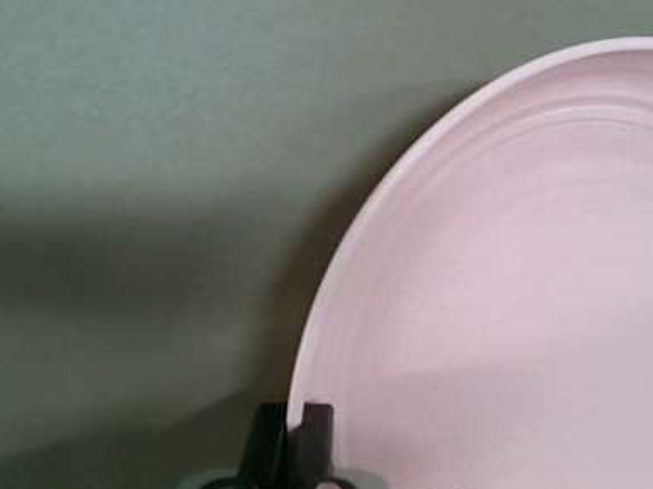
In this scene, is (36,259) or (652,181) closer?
(36,259)

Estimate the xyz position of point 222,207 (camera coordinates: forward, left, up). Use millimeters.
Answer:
(168, 27, 10)

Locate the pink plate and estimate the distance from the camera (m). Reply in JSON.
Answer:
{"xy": [599, 324], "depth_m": 0.197}

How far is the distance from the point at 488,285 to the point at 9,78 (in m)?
0.13

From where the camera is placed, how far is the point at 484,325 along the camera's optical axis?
0.19 m

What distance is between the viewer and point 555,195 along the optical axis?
0.617ft

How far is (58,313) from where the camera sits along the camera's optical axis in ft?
0.52

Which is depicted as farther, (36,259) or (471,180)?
(471,180)

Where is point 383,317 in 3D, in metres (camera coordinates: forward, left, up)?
(0.176, -0.015, -0.019)

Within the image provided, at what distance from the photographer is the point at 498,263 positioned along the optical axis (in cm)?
18.5

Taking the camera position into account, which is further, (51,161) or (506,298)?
(506,298)

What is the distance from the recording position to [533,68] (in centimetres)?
17.8

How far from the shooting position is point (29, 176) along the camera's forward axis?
0.15 metres

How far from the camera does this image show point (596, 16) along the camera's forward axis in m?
0.19

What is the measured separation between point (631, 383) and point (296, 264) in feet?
0.37

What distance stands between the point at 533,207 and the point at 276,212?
7.4 centimetres

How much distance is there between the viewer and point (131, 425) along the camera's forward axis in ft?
0.56

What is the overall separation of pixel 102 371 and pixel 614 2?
18.1cm
